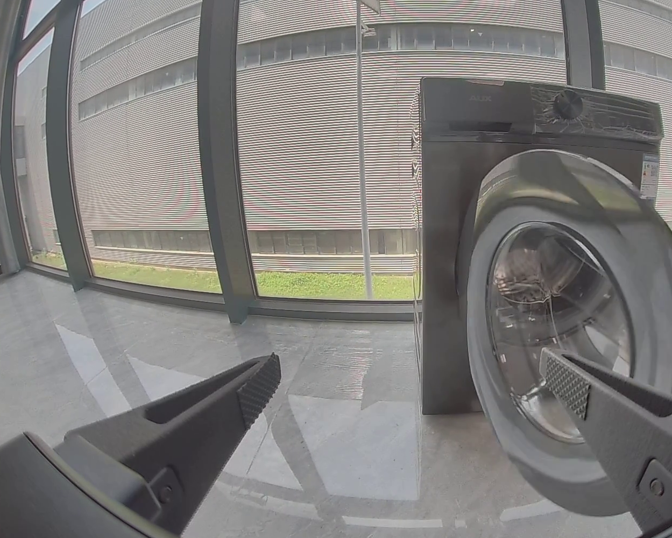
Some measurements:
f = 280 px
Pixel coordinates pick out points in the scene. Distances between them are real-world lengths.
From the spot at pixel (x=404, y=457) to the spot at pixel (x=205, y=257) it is 123.4 centimetres.
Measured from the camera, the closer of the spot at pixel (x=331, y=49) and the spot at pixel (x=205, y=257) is the spot at pixel (x=331, y=49).
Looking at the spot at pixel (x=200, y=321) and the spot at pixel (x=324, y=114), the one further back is the spot at pixel (x=200, y=321).
